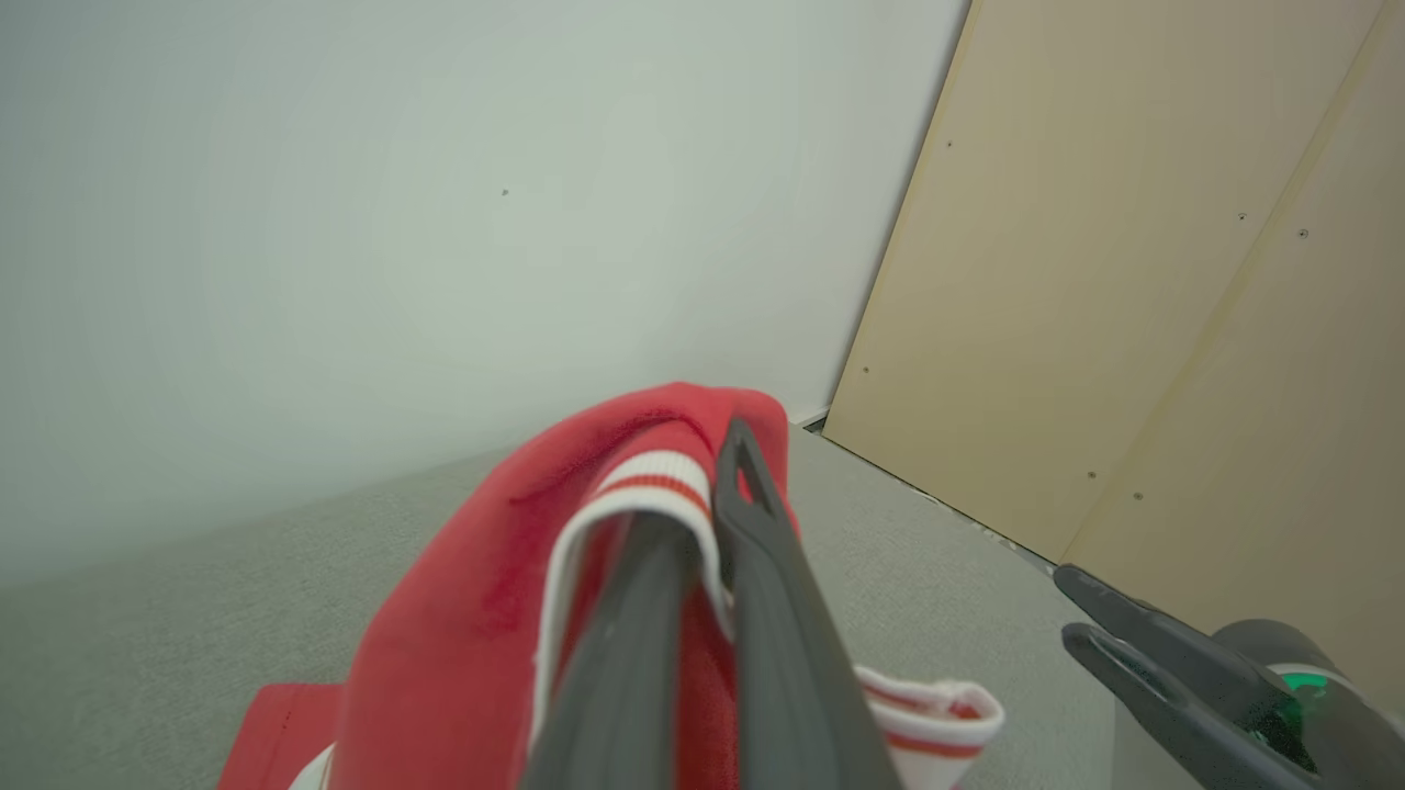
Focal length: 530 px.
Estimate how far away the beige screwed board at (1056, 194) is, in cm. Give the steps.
Real size ≈ 51.0 cm
Endpoints: (932, 127), (1226, 286)
Size in pixels = √((1226 − 932)² + (286 − 127)²) = 334 px
Distance from the camera = focal length × real size ÷ size in pixels = 530 × 51.0 ÷ 334 = 80.9 cm
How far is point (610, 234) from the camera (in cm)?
59.7
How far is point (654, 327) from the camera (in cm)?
70.9
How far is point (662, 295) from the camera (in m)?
0.696
